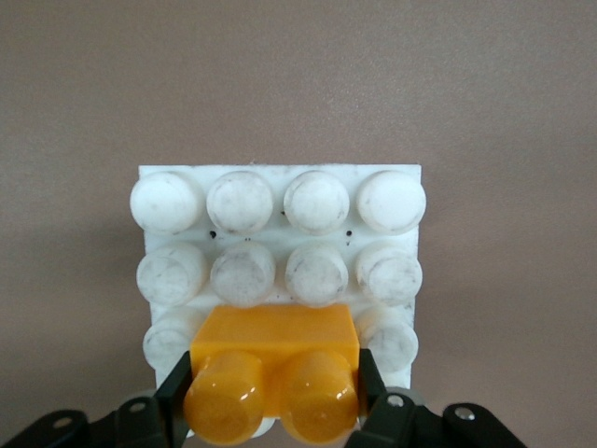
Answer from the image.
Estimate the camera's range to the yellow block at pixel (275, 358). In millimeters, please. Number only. 132
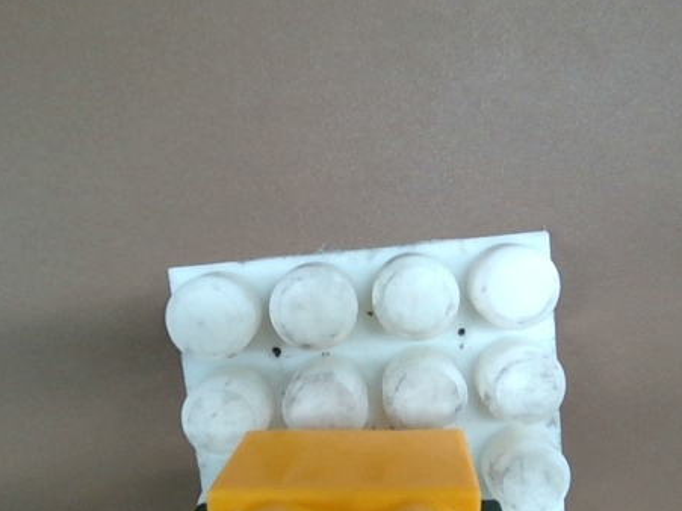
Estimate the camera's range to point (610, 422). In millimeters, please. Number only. 201
